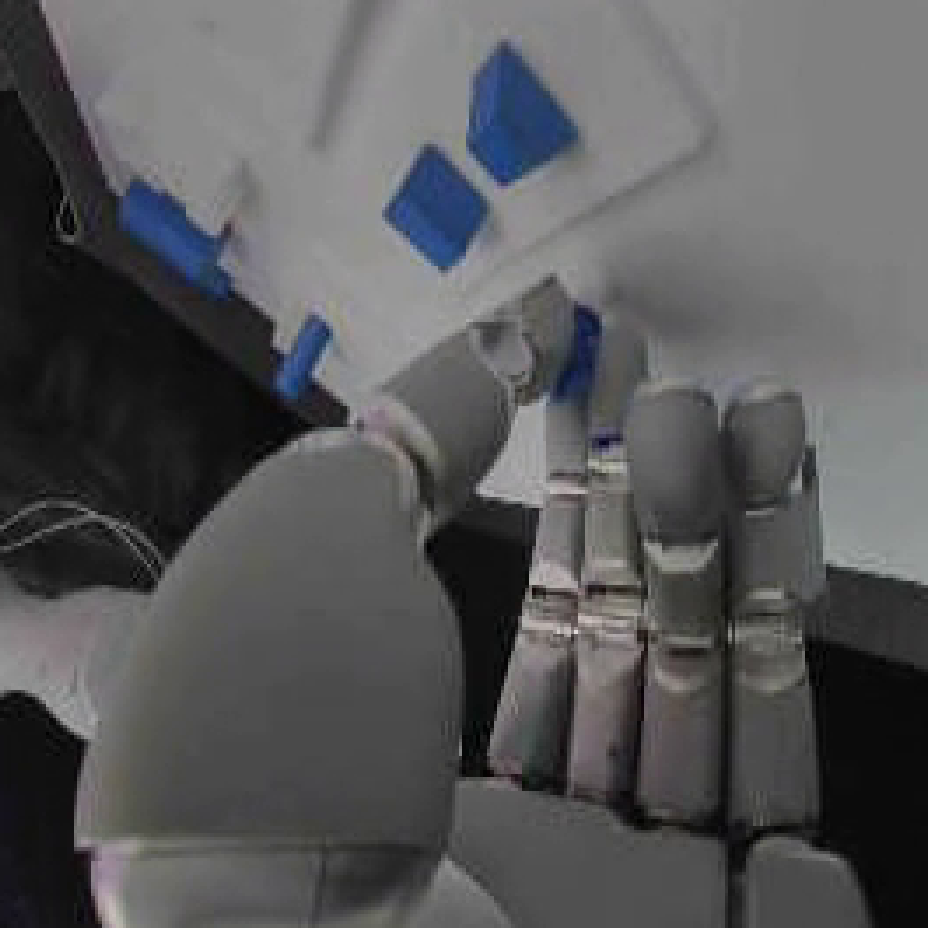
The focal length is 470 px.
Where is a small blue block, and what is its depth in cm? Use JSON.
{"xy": [439, 211], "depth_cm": 10.9}
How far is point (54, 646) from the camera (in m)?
0.315
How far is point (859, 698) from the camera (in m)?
0.207
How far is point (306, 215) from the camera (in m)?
0.181
